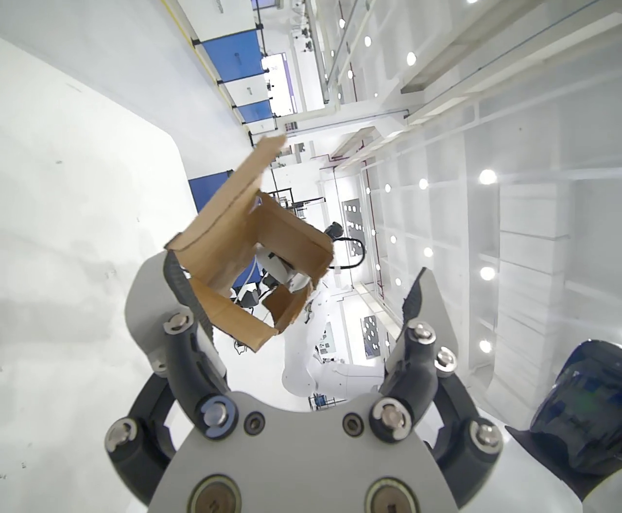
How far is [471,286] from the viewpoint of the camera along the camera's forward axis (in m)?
5.359

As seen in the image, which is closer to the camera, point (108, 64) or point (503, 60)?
point (108, 64)

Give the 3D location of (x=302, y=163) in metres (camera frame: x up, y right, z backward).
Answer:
(3.153, -0.016, -7.379)

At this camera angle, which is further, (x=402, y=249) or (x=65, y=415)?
(x=402, y=249)

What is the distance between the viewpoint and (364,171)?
25.909 feet

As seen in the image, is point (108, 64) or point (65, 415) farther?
point (108, 64)

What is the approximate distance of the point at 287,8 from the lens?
4978mm

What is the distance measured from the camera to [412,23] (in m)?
4.348

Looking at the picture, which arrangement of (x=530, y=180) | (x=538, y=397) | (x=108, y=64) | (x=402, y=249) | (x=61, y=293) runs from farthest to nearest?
(x=402, y=249) > (x=538, y=397) > (x=530, y=180) > (x=108, y=64) > (x=61, y=293)

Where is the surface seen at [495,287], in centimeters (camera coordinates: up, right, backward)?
(-59.0, 455.1, -529.8)

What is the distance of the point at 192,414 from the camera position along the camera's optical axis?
0.063 metres

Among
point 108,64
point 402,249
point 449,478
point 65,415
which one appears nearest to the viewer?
point 449,478

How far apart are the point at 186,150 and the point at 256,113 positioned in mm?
3986

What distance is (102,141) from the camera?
1.246 feet

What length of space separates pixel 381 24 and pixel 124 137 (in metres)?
7.308

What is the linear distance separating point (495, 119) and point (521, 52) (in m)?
1.424

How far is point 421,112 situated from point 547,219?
11.328ft

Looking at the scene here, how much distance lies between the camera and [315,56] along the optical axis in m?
5.830

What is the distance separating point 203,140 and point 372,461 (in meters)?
3.633

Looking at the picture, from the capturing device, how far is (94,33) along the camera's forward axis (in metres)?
1.244

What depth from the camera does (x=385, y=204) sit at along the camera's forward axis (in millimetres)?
7671

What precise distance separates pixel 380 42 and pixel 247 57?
3652mm

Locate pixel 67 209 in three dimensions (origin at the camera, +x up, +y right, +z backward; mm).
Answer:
(72, -317, -294)
